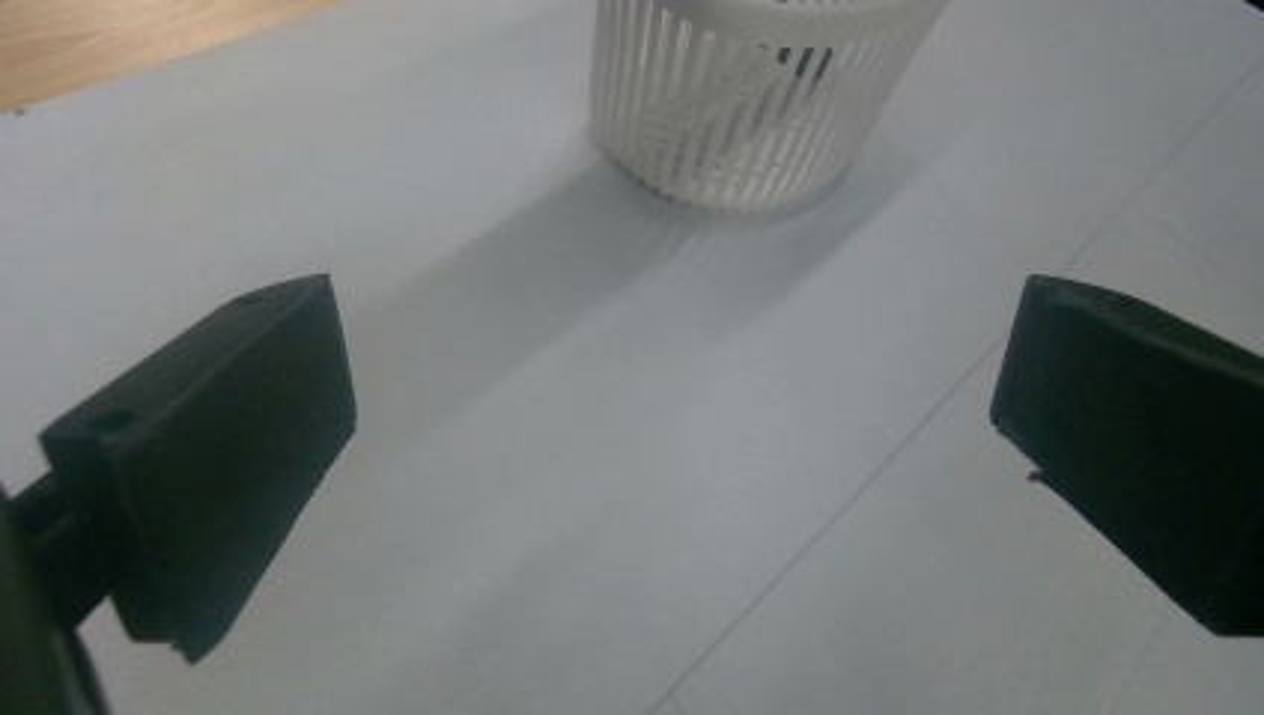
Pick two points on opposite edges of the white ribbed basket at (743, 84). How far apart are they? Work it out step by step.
Actual span ~ 10.7 cm
Opposite edges: (591, 104), (883, 104)
Apparent span = 883 - 591 = 292 px
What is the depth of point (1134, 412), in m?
0.070
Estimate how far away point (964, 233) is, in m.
0.274
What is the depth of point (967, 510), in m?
0.213
